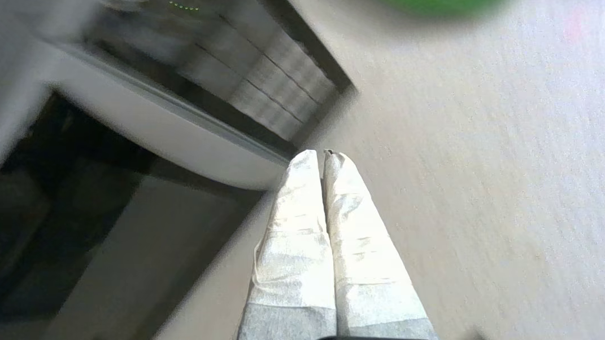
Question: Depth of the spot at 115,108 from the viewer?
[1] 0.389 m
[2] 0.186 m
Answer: 2

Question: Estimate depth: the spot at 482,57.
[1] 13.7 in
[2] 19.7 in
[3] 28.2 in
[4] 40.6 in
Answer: 1

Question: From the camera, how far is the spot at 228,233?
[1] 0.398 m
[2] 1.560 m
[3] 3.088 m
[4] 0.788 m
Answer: 1

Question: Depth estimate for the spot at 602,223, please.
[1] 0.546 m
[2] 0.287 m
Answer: 2

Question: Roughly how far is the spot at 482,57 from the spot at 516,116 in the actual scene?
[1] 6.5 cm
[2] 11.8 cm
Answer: 1

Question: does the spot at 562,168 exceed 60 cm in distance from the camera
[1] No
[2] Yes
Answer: 1

